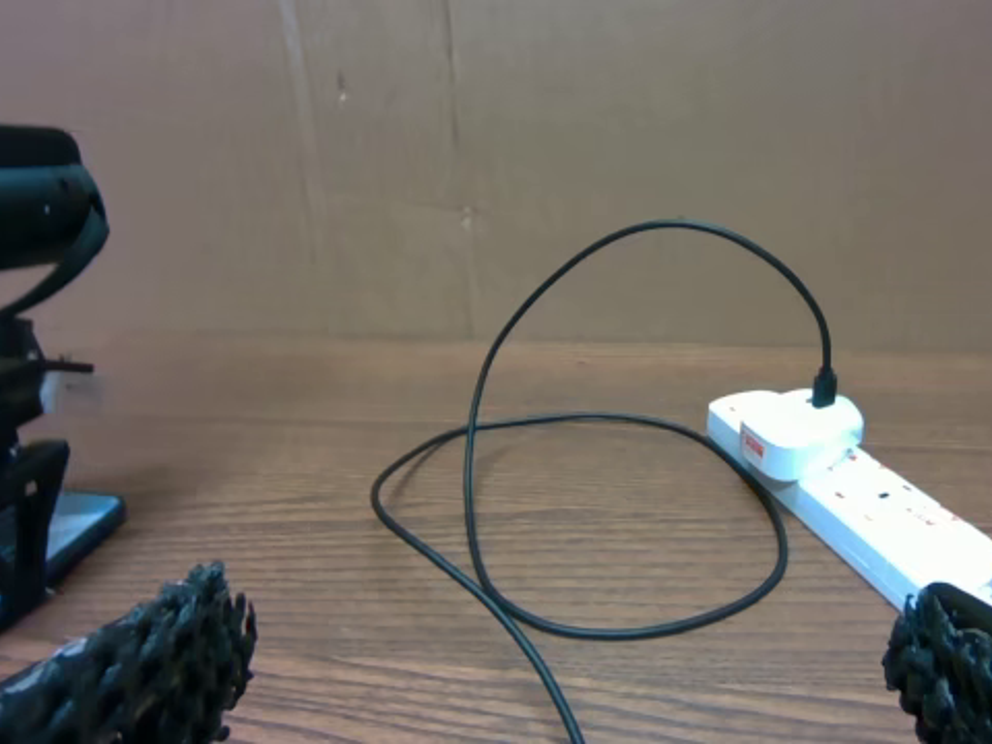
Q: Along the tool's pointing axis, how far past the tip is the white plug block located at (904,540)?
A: ~201 millimeters
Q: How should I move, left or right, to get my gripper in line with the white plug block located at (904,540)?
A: Right
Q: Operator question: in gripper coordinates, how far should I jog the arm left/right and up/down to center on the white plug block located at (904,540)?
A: Right 159 millimeters / down 148 millimeters
